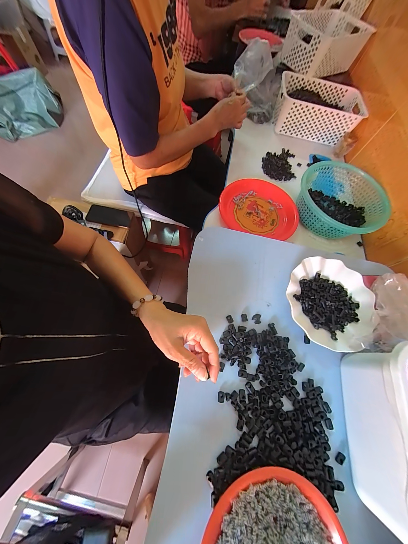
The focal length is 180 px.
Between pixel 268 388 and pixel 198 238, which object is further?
pixel 198 238

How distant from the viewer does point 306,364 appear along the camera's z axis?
1.078ft

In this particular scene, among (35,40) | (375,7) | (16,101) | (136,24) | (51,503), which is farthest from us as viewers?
(35,40)

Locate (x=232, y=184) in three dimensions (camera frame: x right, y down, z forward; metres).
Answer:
(0.086, -0.262, 0.527)

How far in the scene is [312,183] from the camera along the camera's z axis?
544 millimetres

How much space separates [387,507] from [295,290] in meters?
0.298

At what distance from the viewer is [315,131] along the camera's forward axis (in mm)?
648

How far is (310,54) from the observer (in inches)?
23.48

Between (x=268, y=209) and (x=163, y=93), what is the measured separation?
0.413 metres

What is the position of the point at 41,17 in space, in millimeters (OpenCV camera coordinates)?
(-1197, -1873, 1303)

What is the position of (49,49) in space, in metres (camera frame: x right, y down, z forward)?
(-1.227, -1.766, 1.404)

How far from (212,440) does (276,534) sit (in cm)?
12.6

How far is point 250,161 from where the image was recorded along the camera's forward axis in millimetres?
616

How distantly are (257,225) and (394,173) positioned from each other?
0.453 m

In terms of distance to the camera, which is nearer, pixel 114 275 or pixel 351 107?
pixel 114 275

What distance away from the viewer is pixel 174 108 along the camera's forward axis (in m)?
0.536

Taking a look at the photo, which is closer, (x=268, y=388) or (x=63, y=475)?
(x=268, y=388)

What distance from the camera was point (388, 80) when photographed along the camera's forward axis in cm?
73.0

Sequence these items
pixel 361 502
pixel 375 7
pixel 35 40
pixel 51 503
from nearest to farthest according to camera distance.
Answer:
pixel 361 502, pixel 51 503, pixel 375 7, pixel 35 40

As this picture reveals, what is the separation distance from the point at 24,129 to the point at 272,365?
6.459 feet

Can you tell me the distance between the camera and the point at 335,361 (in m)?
0.336

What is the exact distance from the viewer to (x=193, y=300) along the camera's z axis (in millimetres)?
363

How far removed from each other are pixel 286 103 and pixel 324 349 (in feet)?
2.417
